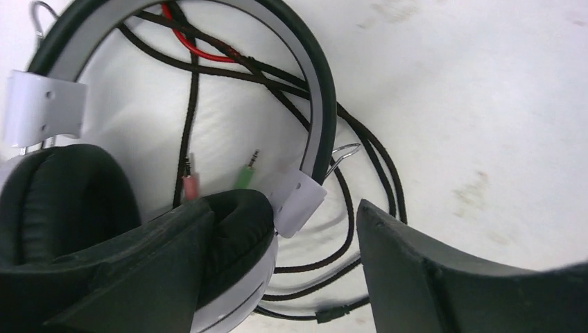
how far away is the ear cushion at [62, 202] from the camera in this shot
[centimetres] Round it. 13cm.
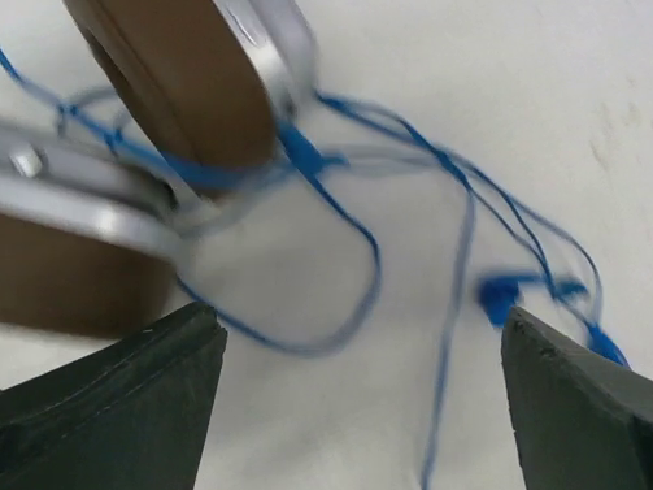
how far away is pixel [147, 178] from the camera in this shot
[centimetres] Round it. 14cm.
